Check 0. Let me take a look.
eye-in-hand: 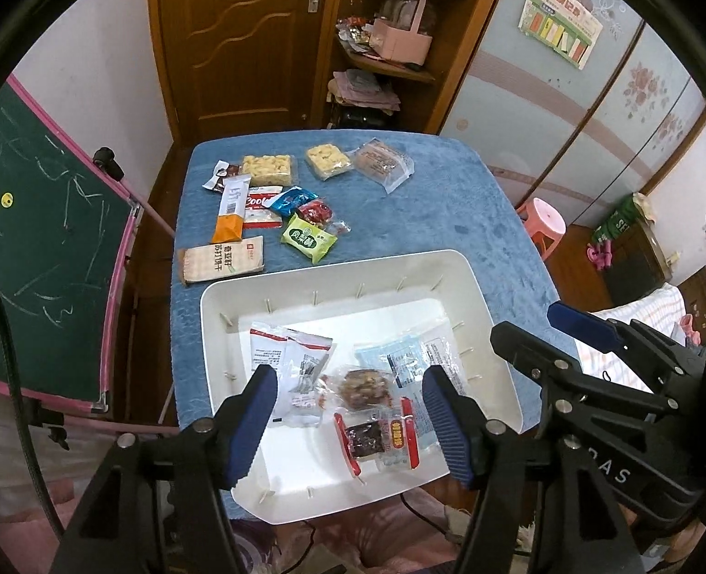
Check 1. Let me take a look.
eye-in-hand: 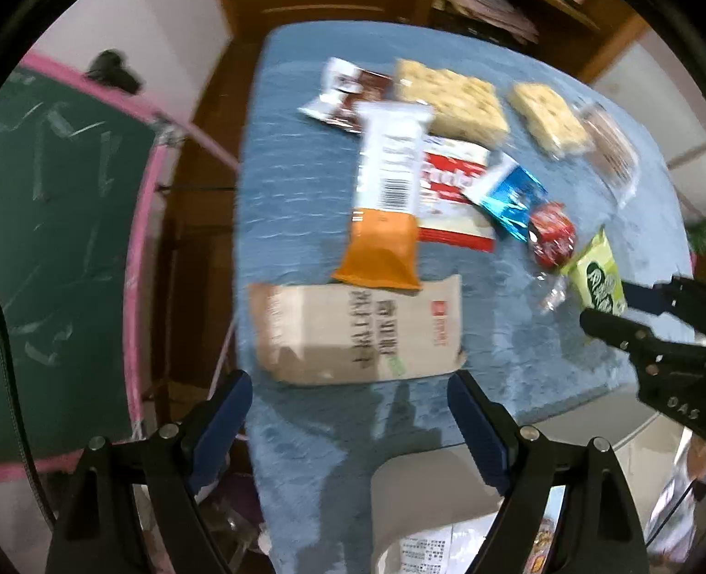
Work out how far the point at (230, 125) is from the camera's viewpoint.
~0.887 meters

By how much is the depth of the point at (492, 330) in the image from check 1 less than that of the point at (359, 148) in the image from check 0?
0.318 meters

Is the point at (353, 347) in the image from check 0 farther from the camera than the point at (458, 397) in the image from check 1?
yes

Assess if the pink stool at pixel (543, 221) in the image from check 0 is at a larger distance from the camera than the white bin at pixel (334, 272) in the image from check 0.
yes

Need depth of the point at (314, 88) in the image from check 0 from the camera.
~1.270 meters

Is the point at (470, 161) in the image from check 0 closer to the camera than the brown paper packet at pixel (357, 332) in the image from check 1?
no

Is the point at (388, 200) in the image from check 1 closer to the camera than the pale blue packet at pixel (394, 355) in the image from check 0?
yes

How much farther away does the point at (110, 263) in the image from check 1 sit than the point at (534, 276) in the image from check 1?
~0.084 meters

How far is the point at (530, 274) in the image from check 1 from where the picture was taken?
~0.183 meters

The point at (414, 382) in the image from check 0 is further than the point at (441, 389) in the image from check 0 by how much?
~0.219 meters

